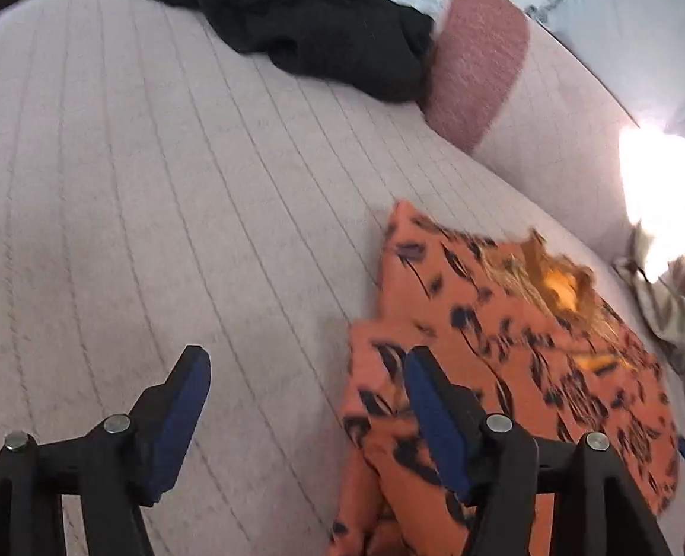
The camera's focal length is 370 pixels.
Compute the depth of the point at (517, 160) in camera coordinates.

Its depth is about 18.2 in.

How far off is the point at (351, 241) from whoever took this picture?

I'd say 9.7 in.

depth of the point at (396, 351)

About 7.4 in from the camera.

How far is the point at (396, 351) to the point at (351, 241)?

Roughly 3.5 in in a straight line.

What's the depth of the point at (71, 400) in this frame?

4.6 in, roughly.

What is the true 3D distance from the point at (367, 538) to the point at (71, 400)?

It comes to 5.7 in.

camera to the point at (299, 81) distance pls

Maybe 12.2 in.

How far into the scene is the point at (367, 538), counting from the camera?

It's roughly 5.4 in from the lens.

